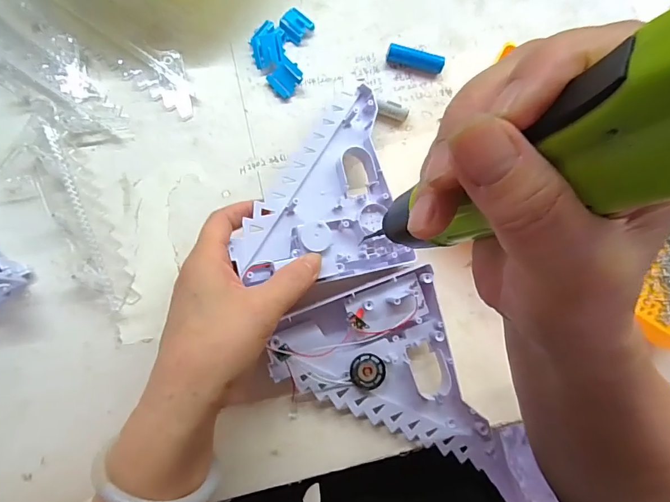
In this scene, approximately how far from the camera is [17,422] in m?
0.282

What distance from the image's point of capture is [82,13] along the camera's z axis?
0.325 metres

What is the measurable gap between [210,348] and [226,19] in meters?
0.289

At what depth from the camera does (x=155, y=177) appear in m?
0.324

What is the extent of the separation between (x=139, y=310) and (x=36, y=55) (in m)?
0.220

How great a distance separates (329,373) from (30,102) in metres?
0.316

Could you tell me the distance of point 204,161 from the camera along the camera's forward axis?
0.331 metres

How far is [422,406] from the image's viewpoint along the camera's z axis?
1.036ft

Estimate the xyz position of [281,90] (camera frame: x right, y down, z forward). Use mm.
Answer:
(-46, -135, 347)

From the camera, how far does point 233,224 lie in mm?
283

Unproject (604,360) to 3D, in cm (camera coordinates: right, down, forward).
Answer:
(11.6, 4.8, 18.5)

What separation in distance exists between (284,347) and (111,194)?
0.596ft

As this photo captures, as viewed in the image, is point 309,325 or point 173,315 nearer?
point 173,315

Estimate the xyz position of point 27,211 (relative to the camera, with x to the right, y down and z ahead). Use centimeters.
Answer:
(-24.0, -3.1, 30.9)

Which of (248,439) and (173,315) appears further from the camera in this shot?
(248,439)

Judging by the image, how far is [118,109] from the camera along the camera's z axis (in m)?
0.326

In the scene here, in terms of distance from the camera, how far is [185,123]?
0.333 m

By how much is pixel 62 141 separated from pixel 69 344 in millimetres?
155

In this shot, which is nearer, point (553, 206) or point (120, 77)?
point (553, 206)

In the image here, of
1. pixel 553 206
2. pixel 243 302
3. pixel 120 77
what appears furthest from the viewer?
pixel 120 77

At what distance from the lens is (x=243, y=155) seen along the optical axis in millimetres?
337

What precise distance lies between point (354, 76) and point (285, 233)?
0.162 meters

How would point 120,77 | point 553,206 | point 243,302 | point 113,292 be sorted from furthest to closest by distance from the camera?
1. point 120,77
2. point 113,292
3. point 243,302
4. point 553,206
